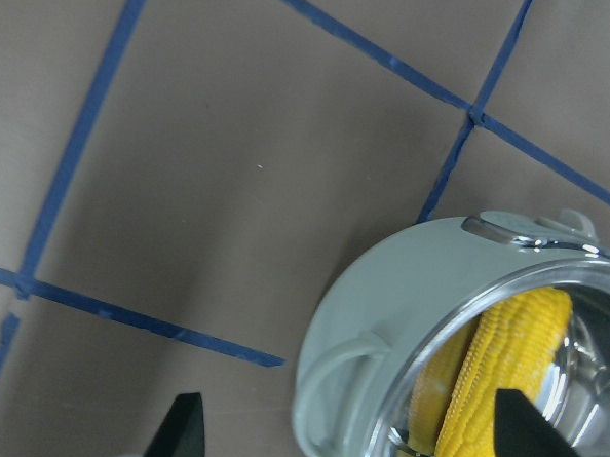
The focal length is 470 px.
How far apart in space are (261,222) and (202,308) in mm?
78

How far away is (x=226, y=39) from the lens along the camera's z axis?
333 mm

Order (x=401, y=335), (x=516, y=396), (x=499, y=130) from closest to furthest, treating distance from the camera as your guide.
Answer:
(x=516, y=396) < (x=401, y=335) < (x=499, y=130)

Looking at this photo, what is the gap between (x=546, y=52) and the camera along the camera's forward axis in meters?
0.39

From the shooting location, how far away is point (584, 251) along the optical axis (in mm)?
290

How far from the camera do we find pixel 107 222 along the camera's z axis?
33.1 centimetres

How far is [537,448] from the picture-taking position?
0.383ft

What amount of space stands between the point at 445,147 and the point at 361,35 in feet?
0.36

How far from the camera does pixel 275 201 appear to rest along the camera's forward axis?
35.7 centimetres

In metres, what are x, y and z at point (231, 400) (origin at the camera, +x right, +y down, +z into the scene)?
(-0.057, 0.133, 0.369)

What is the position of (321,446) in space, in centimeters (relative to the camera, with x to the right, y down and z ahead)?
(1.0, 13.3, 28.9)

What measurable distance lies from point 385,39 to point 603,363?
30.6 centimetres

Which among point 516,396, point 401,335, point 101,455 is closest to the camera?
point 516,396

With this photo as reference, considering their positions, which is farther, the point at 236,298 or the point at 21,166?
the point at 236,298

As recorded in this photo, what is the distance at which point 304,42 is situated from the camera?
0.34 metres

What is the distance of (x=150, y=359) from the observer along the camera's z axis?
350 mm

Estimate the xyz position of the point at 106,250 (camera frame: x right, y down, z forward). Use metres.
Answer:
(-0.139, 0.015, 0.333)

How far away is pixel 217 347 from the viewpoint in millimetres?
361

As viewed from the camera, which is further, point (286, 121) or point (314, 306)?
point (314, 306)

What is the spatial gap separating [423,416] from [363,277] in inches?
4.23

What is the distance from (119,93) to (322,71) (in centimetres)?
14.4

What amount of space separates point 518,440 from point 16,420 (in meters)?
0.34

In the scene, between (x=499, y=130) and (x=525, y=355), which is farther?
(x=499, y=130)
